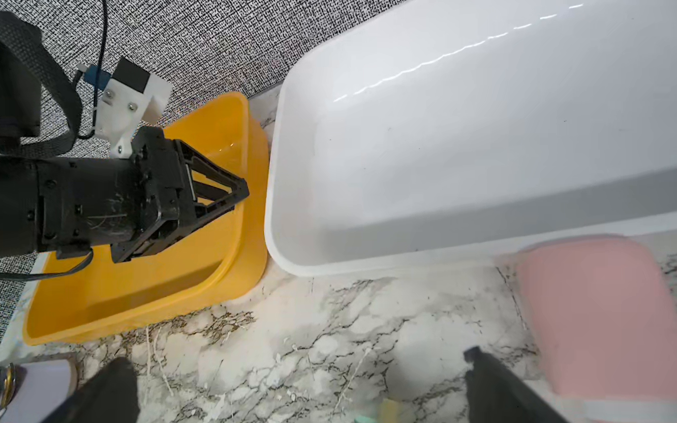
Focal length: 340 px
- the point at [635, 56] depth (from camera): 0.292 m.
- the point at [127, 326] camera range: 0.375 m.
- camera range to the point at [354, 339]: 0.297 m.
